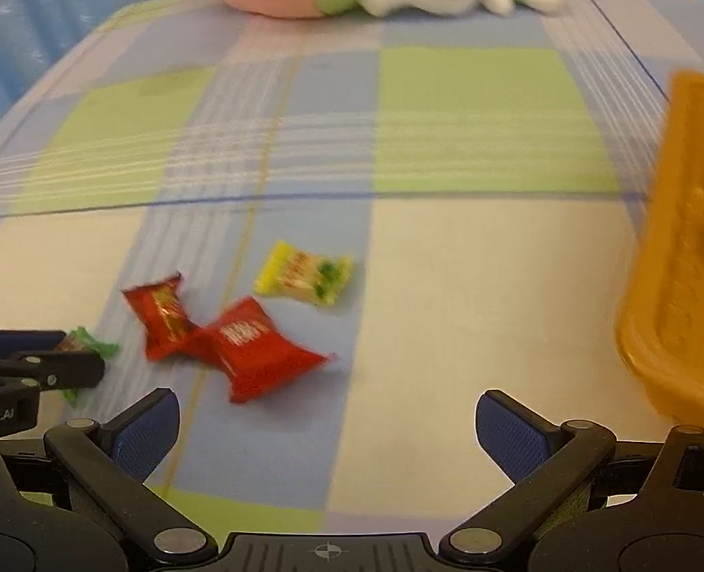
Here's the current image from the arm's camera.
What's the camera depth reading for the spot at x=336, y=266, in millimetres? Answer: 250 millimeters
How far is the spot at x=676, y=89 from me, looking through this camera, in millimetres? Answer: 223 millimeters
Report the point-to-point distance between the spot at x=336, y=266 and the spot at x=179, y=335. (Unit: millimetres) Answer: 84 millimeters
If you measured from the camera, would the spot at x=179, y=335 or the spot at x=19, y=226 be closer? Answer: the spot at x=179, y=335
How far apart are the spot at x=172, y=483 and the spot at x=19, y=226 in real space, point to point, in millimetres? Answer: 255 millimeters
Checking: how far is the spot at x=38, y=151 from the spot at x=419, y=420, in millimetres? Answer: 407 millimeters
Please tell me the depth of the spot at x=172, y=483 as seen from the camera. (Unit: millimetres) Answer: 201 millimeters
